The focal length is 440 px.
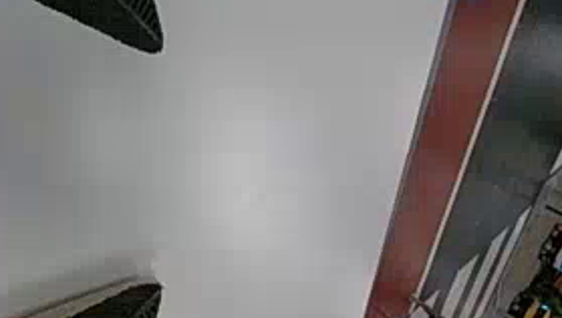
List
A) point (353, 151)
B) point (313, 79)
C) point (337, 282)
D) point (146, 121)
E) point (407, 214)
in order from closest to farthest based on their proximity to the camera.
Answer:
point (146, 121) < point (313, 79) < point (353, 151) < point (337, 282) < point (407, 214)

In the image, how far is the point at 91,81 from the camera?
0.886 ft

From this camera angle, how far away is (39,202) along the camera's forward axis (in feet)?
0.920

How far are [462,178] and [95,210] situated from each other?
11.053 ft

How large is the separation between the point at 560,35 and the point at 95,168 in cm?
422.6

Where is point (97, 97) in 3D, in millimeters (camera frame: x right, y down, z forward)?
(-108, -37, 276)

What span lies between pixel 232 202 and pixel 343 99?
0.152 metres

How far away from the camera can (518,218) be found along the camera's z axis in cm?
549.0

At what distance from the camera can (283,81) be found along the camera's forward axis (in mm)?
372

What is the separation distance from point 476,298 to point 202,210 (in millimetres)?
6236

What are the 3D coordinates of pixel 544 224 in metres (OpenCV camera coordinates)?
(4.483, 1.115, 6.865)

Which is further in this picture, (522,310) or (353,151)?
(522,310)

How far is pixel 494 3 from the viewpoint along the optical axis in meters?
2.385

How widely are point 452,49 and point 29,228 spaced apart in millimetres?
2367

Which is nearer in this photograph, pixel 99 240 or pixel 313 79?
pixel 99 240

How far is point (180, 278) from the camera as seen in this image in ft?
1.283

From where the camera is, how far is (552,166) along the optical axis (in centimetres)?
577.1

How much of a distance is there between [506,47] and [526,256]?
18.381 ft

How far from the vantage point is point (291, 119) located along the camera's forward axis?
0.401 metres

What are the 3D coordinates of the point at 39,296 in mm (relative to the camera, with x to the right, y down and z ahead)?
(-158, 92, 308)

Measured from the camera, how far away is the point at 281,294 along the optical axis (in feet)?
1.713

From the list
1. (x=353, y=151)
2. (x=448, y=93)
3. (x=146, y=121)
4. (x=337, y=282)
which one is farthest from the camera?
(x=448, y=93)

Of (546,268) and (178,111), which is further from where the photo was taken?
(546,268)
